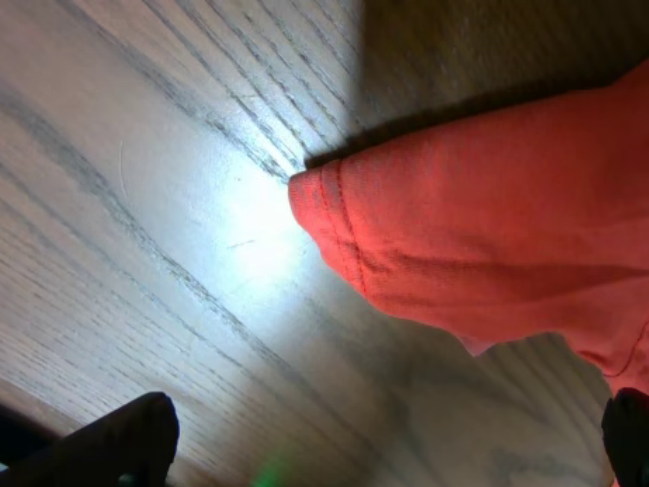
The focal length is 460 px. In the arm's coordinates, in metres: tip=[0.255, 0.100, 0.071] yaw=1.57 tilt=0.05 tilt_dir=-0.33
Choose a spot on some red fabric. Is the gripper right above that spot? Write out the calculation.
Red fabric: pixel (610, 215)
Spot straight below the gripper: (392, 238)
Gap right in the image ≈ 0.074 m
Gap up in the image ≈ 0.013 m
Image right, in the arm's axes = (cos(yaw), sin(yaw)) = (cos(1.57), sin(1.57)) = (0.001, 1.000)
Image up, in the arm's axes = (-sin(yaw), cos(yaw)) = (-1.000, 0.001)
Move = gap right × image right + gap up × image up = 0.074 × (0.001, 1.000) + 0.013 × (-1.000, 0.001) = (-0.013, 0.074) m
Goal = tip + move = (0.255, 0.100) + (-0.013, 0.074) = (0.242, 0.174) m
Length of the move = √((-0.013)² + 0.074²) = 0.075 m
Lined up (within 0.02 m)? 0.075 ≥ 0.02, so no
